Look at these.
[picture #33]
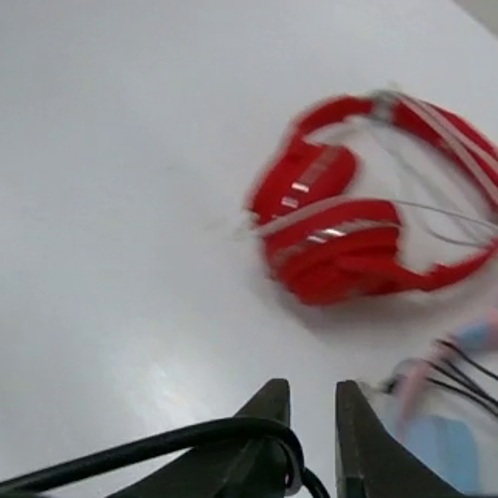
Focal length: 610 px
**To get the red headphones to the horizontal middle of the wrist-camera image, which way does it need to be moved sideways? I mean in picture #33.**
left

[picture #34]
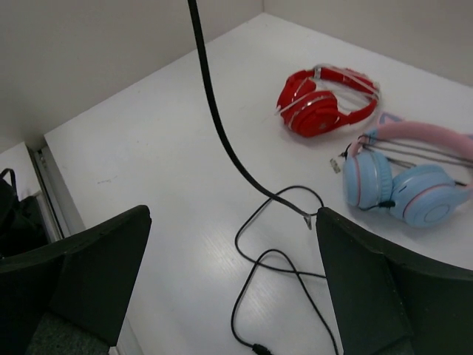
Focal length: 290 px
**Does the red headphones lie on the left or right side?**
right

